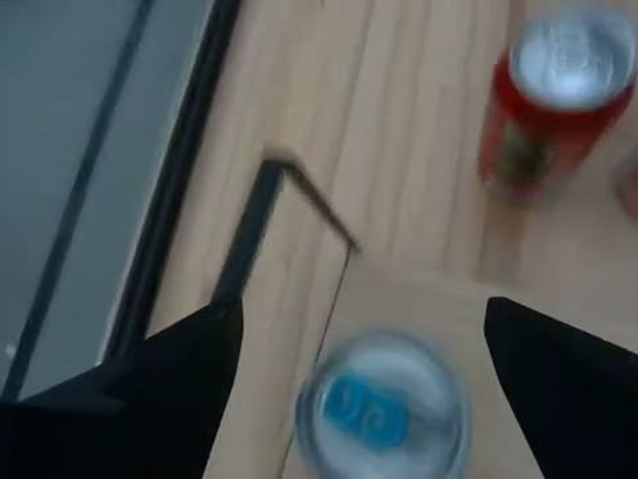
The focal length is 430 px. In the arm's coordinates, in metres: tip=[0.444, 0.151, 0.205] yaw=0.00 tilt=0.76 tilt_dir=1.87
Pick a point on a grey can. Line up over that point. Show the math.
Grey can: at (382, 411)
Going straight down, the gripper lands at: (385, 333)
Offset right in the image ≈ -0.002 m
Offset up in the image ≈ -0.022 m
Image right, in the arm's axes = (cos(yaw), sin(yaw)) = (cos(0.00), sin(0.00)) = (1.000, 0.000)
Image up, in the arm's axes = (-sin(yaw), cos(yaw)) = (0.000, 1.000)
Move = offset right × image right + offset up × image up = -0.002 × (1.000, 0.000) + (-0.022) × (0.000, 1.000) = (-0.002, -0.022) m
Goal = tip + move = (0.444, 0.151) + (-0.002, -0.022) = (0.442, 0.129) m
Length of the move = √((-0.002)² + (-0.022)²) = 0.022 m
Lined up before the move (within 0.02 m)? 0.022 ≥ 0.02, so no
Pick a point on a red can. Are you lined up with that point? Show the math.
Red can: at (564, 75)
Going straight down, the gripper lands at: (385, 333)
Offset right in the image ≈ 0.081 m
Offset up in the image ≈ 0.123 m
Image right, in the arm's axes = (cos(yaw), sin(yaw)) = (cos(0.00), sin(0.00)) = (1.000, 0.000)
Image up, in the arm's axes = (-sin(yaw), cos(yaw)) = (0.000, 1.000)
Move = offset right × image right + offset up × image up = 0.081 × (1.000, 0.000) + 0.123 × (0.000, 1.000) = (0.081, 0.123) m
Goal = tip + move = (0.444, 0.151) + (0.081, 0.123) = (0.525, 0.274) m
Length of the move = √(0.081² + 0.123²) = 0.147 m
Lined up (within 0.02 m)? 0.147 ≥ 0.02, so no
